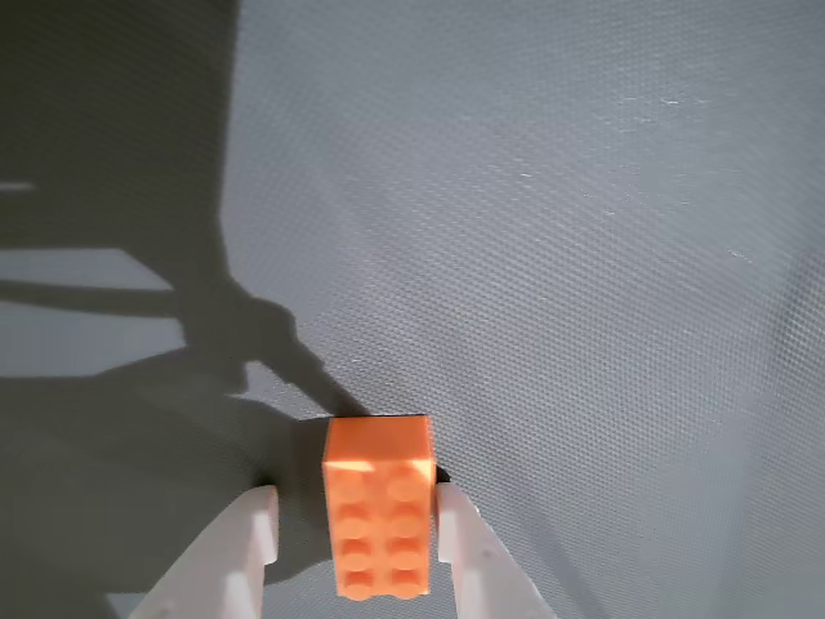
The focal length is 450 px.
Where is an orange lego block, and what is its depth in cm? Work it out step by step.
Position in the image: (379, 461)
Endpoints: (328, 508), (431, 508)
Span in pixels = 431 - 328 = 103 px
Real span ≈ 2.2 cm
Depth = focal length × real span / span in pixels = 450 × 2.2 / 103 = 9.6 cm
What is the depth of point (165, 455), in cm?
10.6
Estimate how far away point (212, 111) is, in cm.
7.7
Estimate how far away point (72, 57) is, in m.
0.074
